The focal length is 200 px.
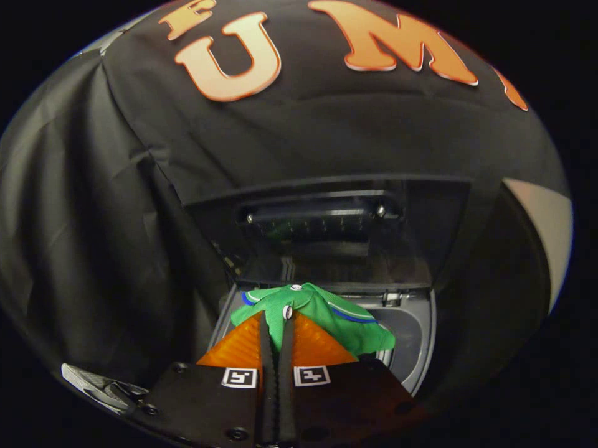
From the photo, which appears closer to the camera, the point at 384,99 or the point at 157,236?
the point at 384,99

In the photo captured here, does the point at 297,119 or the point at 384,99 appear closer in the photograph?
the point at 384,99

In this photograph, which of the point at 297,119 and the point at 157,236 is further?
the point at 157,236

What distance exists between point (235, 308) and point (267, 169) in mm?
470

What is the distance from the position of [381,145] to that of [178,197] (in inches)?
27.04

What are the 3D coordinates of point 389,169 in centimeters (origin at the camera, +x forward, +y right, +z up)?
(50.4, 25.8, 17.4)

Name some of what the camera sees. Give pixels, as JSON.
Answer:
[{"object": "washing machine", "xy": [413, 339]}, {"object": "green garment", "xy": [330, 314]}]

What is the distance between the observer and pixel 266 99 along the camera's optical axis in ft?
1.393

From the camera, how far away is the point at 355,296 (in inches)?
13.46

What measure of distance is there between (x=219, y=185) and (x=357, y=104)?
1.838ft

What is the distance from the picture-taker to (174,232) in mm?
653

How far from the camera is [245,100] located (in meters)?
0.432

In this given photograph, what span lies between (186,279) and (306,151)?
27.75 inches

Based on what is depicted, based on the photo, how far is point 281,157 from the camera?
1.850 feet

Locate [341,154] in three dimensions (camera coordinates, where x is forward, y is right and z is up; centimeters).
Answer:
(51.1, 11.9, 21.8)

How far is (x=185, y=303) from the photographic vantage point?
0.661m

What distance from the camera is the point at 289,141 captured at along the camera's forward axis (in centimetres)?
51.7

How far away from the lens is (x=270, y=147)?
1.789ft
